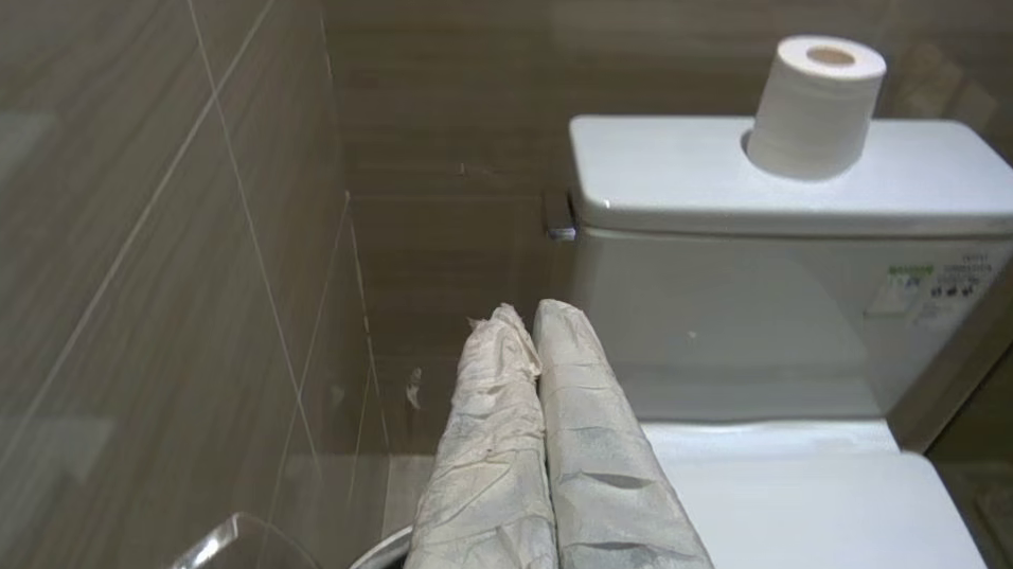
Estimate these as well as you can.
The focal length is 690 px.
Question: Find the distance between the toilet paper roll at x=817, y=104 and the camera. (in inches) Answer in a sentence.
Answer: Measured from the camera, the toilet paper roll at x=817, y=104 is 23.5in away.

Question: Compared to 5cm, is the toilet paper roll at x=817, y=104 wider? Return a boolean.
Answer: true

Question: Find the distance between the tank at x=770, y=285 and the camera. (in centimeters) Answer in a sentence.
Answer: Relative to the camera, the tank at x=770, y=285 sits at a depth of 66.7cm.

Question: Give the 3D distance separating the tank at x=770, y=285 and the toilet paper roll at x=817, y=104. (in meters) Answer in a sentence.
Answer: The distance from the tank at x=770, y=285 to the toilet paper roll at x=817, y=104 is 0.167m.

